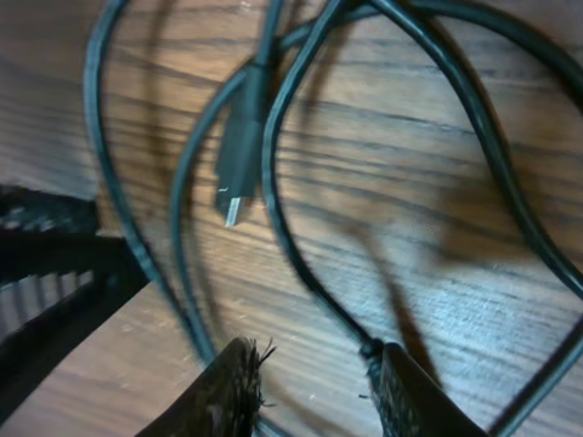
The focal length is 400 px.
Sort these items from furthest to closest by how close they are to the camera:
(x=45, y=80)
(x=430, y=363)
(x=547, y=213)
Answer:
(x=45, y=80) > (x=430, y=363) > (x=547, y=213)

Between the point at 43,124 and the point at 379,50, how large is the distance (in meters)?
0.13

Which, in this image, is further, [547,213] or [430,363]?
[430,363]

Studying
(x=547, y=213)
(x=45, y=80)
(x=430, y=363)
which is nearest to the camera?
(x=547, y=213)

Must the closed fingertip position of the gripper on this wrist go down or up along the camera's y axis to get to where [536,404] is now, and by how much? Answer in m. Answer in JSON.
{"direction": "down", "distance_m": 0.019}

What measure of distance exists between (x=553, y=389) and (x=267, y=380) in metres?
0.10

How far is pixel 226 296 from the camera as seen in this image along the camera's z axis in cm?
14.8

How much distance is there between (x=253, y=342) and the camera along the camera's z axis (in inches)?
5.92

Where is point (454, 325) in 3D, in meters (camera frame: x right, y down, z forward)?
(0.047, 0.031, 0.109)

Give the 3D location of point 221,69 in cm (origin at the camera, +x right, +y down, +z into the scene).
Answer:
(-1.9, -4.2, 11.3)

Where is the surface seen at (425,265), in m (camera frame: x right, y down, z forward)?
(0.037, 0.013, 0.106)

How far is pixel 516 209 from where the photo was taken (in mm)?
88

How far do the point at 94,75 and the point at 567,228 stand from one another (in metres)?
0.15

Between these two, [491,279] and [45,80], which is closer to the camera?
[491,279]

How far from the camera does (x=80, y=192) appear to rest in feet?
0.54

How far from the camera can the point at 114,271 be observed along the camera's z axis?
126 mm

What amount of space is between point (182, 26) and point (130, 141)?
0.150ft

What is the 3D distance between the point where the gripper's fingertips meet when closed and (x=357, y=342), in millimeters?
36

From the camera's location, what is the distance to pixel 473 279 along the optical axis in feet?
0.33

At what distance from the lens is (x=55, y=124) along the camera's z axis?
15.5 cm

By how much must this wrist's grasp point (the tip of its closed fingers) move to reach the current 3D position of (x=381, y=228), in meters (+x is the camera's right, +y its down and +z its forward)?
(0.017, -0.031, 0.013)

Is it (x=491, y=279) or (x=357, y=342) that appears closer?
(x=491, y=279)

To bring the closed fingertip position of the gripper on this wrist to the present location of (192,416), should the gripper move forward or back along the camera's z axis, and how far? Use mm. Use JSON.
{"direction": "back", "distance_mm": 34}

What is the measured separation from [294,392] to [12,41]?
0.16 m

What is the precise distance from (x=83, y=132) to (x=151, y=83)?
0.04 meters

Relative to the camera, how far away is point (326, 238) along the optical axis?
4.64 inches

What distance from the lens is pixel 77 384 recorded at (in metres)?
0.23
